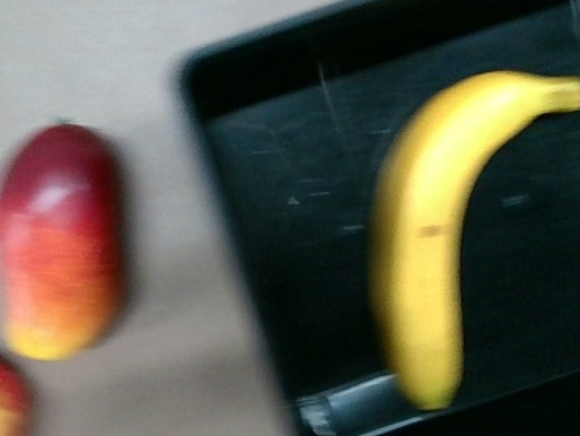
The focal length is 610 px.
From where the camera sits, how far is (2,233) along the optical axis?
27.7 cm

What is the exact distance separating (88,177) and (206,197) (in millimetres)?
75

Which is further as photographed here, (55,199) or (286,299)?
(286,299)

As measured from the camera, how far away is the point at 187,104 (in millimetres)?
246

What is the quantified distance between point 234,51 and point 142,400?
0.696 ft

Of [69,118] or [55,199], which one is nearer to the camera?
[55,199]

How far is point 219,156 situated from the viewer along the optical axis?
0.330 m

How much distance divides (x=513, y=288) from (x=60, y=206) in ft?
0.839

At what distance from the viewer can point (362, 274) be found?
1.152 ft

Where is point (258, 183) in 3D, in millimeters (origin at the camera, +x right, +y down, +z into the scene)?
(-18, -19, 336)

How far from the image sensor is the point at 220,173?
32.7cm

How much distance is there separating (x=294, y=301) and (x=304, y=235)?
0.038 metres

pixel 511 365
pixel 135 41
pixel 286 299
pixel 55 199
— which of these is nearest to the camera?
pixel 55 199

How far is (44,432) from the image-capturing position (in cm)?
34.2

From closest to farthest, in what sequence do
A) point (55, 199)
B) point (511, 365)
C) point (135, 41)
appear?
point (55, 199)
point (135, 41)
point (511, 365)

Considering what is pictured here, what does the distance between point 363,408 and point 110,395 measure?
15.0 cm

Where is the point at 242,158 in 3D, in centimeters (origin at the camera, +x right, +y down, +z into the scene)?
(-2.6, -3.2, 33.3)

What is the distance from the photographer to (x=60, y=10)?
1.023ft

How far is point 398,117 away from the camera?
342 millimetres

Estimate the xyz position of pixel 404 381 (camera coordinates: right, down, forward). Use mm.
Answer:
(61, 89, 332)

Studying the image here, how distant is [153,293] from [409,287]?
0.458 feet

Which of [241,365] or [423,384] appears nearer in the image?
[423,384]

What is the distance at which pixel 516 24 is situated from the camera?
343mm
